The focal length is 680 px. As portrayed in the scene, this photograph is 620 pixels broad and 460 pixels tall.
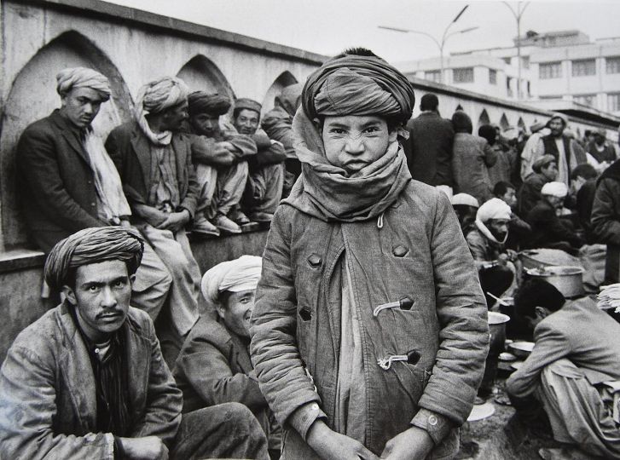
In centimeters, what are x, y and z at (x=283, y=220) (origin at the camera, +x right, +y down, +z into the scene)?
(-7, -3, 180)

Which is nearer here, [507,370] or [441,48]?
[507,370]

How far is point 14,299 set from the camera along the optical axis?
13.0 feet

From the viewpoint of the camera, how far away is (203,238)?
5.47m

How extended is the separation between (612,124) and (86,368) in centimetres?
2650

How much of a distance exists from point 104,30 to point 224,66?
1.76 metres

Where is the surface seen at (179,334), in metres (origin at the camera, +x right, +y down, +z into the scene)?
(-0.89, 0.71, 4.66)

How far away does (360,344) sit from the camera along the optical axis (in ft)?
5.60

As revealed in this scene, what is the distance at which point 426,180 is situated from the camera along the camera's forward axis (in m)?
7.71

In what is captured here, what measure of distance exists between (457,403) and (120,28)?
15.2 ft

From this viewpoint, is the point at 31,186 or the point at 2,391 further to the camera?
the point at 31,186

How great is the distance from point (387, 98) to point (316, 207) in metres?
0.33

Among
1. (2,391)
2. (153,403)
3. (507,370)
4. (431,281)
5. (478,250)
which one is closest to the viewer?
(431,281)

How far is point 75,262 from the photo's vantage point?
8.23ft

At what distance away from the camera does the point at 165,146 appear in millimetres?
4883

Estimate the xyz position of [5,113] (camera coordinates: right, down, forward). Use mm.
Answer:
(-1924, -736, 4316)

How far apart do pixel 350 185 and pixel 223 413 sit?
5.14 ft

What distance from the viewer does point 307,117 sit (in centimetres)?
185

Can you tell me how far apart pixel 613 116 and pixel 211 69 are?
73.6 ft

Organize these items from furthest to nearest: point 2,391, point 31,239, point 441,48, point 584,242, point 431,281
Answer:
point 441,48, point 584,242, point 31,239, point 2,391, point 431,281

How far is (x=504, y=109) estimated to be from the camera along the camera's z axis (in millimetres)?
16344

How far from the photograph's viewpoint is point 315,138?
183cm

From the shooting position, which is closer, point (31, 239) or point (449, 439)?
point (449, 439)
